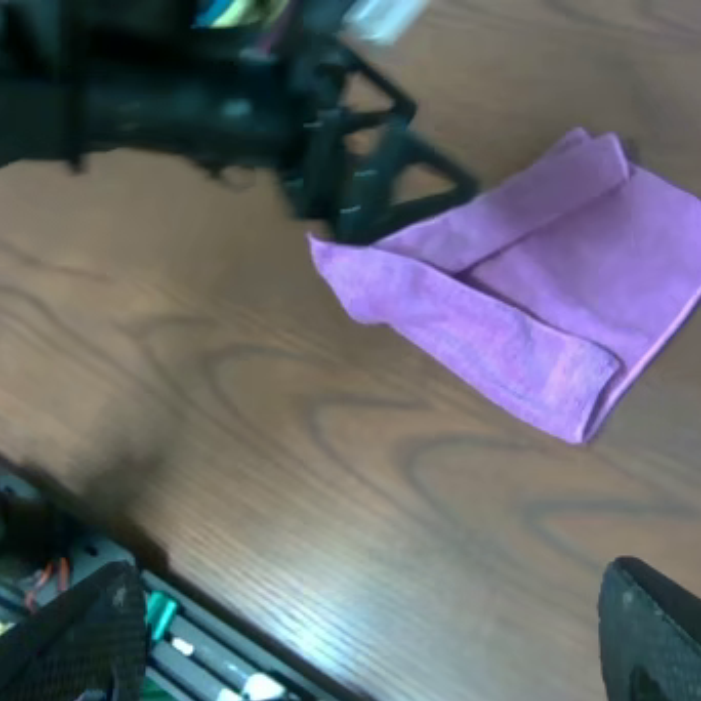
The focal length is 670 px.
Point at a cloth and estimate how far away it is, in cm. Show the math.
Position in the image: (540, 285)
Edges: (435, 357), (611, 135)
Apparent size = √((611 − 435)² + (357 − 135)²) = 283 px
Actual size ≈ 22.0 cm
Distance from the camera = focal length × actual size / apparent size = 670 × 22.0 / 283 = 52.1 cm
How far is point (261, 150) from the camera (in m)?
0.319
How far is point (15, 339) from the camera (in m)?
0.692
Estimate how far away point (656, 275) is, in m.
0.487
